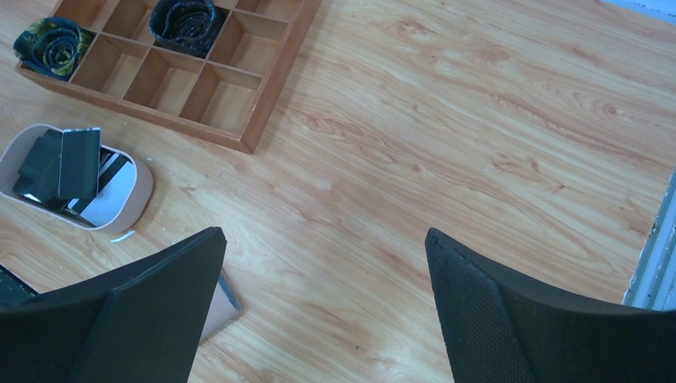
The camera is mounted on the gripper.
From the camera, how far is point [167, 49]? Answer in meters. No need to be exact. 0.45 meters.
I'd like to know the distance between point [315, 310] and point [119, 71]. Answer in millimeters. 442 millimeters.
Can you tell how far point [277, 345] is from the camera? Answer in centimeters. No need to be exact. 39 centimeters.
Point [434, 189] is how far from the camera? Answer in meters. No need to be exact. 0.42 meters.
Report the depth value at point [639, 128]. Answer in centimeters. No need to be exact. 41 centimeters.
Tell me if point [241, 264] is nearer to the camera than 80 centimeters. Yes.
